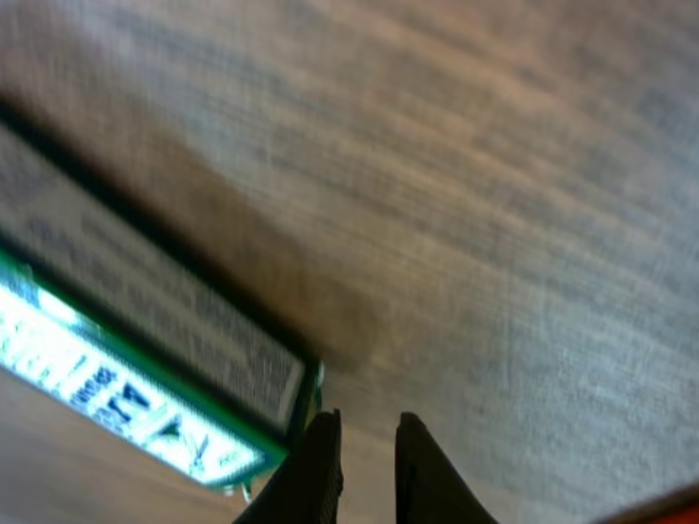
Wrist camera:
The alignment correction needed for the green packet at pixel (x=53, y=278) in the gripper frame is 48mm left and 38mm up.
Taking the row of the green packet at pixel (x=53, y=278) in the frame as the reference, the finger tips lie below it.
